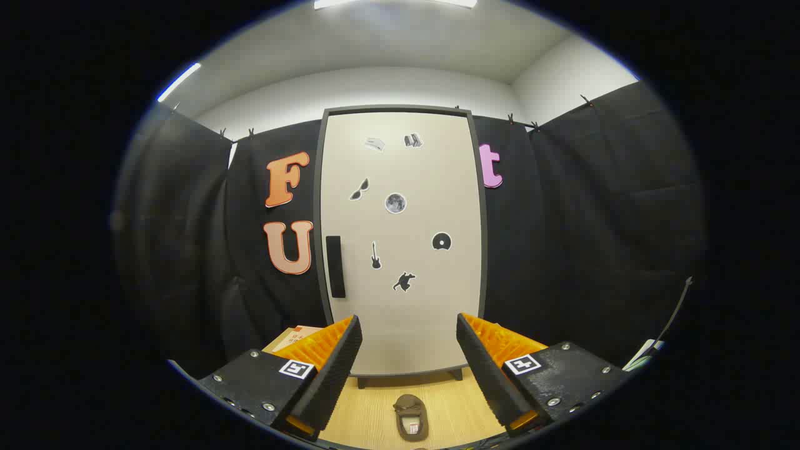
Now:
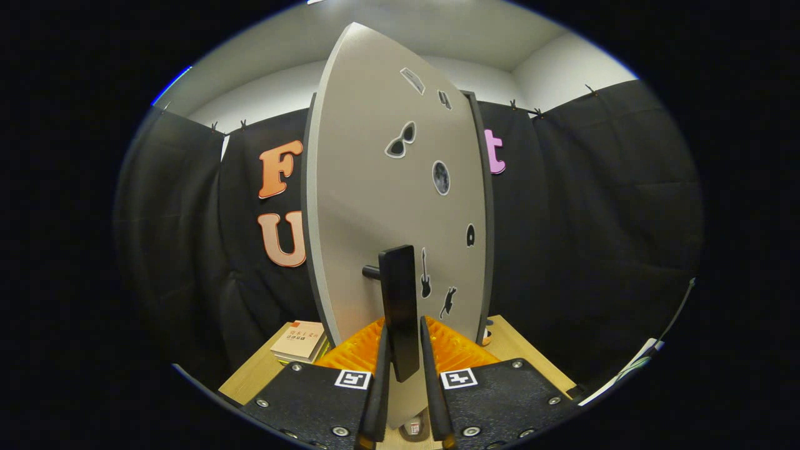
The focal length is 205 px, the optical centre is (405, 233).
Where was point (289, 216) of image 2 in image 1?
[294, 225]
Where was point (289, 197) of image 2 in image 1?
[295, 207]
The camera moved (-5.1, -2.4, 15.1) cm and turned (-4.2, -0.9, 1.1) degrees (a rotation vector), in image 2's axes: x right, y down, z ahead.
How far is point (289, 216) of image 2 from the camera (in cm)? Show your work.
Same point in image 1: (294, 225)
Lens distortion: too large to triangulate
Depth ~ 51.7 cm
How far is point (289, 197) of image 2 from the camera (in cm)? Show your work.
Same point in image 1: (295, 207)
Lens distortion: too large to triangulate
Depth ~ 51.9 cm
